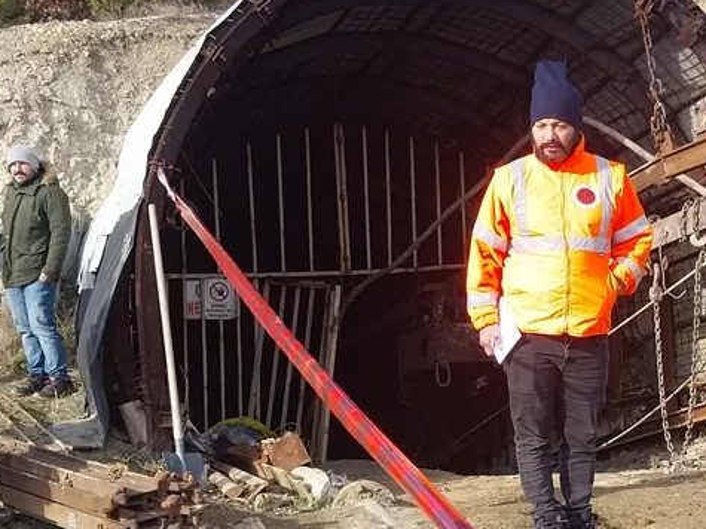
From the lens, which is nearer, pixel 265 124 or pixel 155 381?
pixel 155 381

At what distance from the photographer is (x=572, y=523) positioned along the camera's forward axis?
14.6ft

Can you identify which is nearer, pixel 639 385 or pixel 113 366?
pixel 113 366

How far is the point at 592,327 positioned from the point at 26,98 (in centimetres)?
1033

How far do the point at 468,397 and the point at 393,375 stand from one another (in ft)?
2.72

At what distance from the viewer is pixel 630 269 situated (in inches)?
171

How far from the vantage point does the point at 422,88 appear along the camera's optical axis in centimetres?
1018

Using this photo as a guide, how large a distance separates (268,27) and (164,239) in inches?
98.7

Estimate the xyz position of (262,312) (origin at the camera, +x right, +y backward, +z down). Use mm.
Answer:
(-345, -4490, 194)

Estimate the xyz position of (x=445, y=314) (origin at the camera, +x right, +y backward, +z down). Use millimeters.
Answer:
(910, -10839, 488)

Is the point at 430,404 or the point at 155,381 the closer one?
the point at 155,381

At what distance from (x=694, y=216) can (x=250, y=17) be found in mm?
2954

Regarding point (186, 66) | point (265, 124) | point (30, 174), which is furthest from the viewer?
point (265, 124)

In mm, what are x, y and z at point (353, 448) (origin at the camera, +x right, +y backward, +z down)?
(14, -10927, 1801)

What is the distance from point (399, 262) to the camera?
10166mm

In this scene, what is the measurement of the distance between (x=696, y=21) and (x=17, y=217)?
5114mm

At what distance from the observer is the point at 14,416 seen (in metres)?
7.86

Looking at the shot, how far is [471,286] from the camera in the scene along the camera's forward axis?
4.49 m

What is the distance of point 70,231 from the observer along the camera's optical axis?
868cm

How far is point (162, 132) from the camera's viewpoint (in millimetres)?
7153

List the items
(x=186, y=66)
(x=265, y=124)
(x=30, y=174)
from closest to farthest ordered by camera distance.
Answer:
1. (x=186, y=66)
2. (x=30, y=174)
3. (x=265, y=124)

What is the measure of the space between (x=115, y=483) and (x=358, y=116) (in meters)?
6.62

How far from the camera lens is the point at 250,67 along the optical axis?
350 inches
